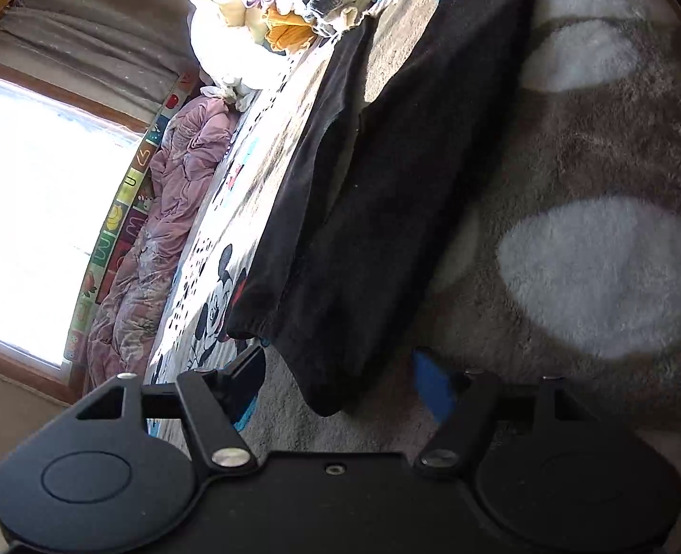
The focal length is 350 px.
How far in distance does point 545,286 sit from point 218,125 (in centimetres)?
148.9

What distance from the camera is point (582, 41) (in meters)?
0.115

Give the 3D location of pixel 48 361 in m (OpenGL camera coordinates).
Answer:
(-1.541, -0.451, -1.357)

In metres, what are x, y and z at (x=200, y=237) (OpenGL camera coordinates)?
(-0.397, 0.113, -0.950)

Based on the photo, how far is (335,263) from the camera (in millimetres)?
198

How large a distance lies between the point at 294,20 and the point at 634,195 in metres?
0.711

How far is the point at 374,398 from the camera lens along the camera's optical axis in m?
0.156

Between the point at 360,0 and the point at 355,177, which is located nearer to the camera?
the point at 355,177

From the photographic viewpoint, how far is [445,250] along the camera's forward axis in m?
0.157

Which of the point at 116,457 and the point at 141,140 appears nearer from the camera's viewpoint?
the point at 116,457

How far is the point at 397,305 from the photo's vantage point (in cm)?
15.7

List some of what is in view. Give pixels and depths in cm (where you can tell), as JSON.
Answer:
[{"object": "cartoon-mouse sheet", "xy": [211, 308]}, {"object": "bright window", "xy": [17, 203]}, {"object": "crumpled pink quilt", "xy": [178, 194], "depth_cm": 140.6}, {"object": "brown fleece blanket", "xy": [572, 146], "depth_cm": 11.3}]

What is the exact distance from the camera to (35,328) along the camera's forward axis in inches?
50.77

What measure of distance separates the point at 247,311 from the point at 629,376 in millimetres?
260

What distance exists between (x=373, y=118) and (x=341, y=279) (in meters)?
0.124

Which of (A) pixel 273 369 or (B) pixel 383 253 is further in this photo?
(A) pixel 273 369

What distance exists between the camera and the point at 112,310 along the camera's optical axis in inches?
53.31

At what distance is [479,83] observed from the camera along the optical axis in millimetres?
157
